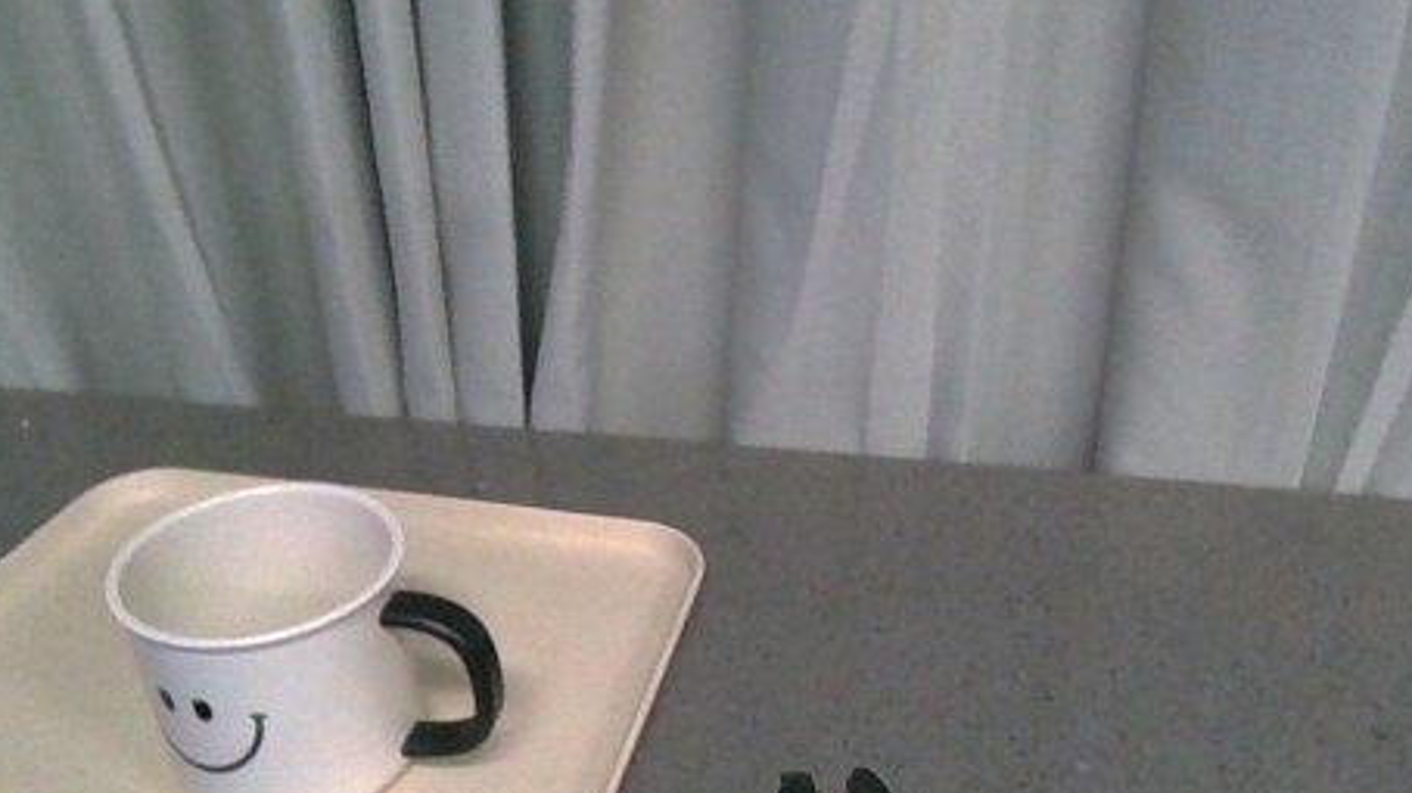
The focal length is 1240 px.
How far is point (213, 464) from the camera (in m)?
0.660
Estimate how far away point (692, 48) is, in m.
0.561
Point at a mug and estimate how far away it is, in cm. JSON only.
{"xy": [256, 601], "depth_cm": 46.1}
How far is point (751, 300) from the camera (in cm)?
61.4
